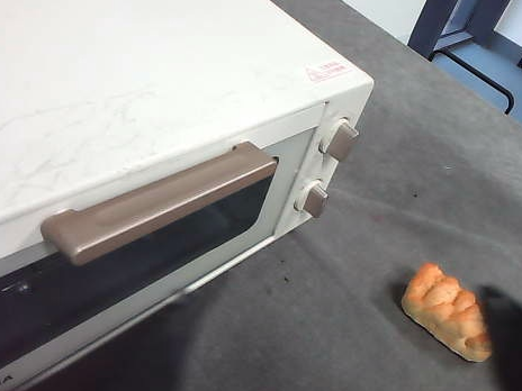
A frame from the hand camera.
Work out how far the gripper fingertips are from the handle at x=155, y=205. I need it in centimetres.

17.5 cm

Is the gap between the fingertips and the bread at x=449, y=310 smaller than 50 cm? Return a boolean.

true

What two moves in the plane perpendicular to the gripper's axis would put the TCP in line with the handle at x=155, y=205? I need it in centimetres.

9.7 cm left, 3.5 cm down

